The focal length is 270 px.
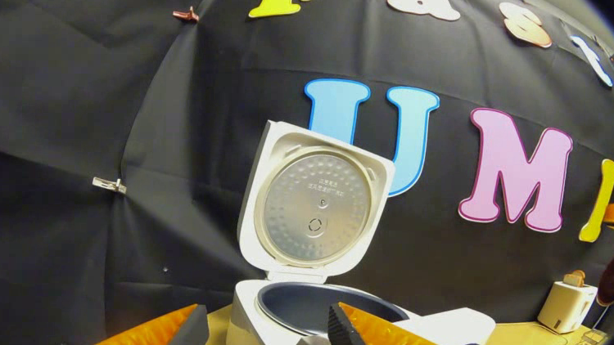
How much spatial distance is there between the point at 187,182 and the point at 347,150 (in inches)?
19.62

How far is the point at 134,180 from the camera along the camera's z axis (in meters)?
0.592

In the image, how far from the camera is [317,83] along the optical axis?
2.209 ft

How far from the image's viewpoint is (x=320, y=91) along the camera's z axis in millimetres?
666

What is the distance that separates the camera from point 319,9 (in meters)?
0.740

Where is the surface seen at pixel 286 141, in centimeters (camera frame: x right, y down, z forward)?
(-3.0, -5.1, 38.0)

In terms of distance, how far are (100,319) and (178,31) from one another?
105.7 centimetres

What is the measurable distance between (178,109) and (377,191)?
626 mm

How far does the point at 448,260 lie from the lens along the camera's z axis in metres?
0.550

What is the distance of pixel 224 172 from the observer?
0.691 metres

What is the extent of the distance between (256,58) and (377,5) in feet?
1.553

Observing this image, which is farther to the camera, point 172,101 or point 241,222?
point 172,101

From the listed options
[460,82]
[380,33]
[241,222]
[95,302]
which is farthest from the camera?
[380,33]

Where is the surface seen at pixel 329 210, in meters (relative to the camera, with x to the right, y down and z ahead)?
(0.038, 0.071, 0.428)

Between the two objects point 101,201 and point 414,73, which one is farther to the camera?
point 414,73

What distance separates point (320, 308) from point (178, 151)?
60.5 cm

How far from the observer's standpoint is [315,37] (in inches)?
27.99

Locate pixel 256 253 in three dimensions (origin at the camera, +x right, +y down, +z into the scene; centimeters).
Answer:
(-7.5, 14.1, 37.8)

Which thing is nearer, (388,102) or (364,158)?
(364,158)

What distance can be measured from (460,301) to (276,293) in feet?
1.763

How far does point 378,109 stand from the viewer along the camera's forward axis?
624 mm

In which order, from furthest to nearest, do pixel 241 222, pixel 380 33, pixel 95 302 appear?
pixel 380 33 > pixel 95 302 > pixel 241 222

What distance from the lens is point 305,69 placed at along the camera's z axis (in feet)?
2.267
